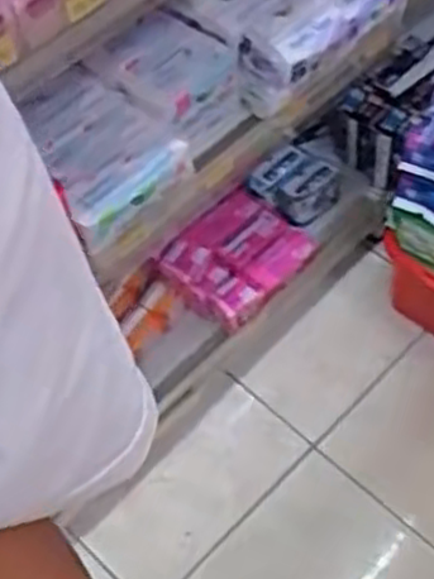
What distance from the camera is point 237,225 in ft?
5.39

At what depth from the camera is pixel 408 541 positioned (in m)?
1.52

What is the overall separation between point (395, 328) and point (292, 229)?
0.31 meters

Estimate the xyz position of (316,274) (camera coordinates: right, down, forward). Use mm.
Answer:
(199, -28, 1733)

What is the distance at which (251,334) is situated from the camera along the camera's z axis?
170.3 cm

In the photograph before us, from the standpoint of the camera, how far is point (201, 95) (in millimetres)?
1223

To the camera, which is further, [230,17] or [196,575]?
[196,575]

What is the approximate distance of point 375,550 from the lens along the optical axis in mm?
1515

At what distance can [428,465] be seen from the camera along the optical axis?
1.61 m

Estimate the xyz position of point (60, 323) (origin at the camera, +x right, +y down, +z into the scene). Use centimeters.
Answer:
(-4.6, 1.0, 25.9)

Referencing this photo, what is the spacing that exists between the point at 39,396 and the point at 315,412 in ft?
4.70

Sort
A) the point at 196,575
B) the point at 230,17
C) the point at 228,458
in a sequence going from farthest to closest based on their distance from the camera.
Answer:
the point at 228,458
the point at 196,575
the point at 230,17

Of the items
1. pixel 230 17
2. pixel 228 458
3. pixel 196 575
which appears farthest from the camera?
pixel 228 458

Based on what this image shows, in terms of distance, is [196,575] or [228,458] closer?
[196,575]

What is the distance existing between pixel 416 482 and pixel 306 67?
2.633 ft

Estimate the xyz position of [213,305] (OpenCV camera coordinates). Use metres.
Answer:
(-0.006, 0.029, 1.551)

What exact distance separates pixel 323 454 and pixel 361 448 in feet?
0.25

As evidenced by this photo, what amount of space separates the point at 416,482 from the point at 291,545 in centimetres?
26.6

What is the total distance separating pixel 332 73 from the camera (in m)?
1.35

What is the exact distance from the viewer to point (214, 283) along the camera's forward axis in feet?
5.11

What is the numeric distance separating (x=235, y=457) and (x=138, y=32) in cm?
78.6

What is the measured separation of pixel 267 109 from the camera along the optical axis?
128.8cm
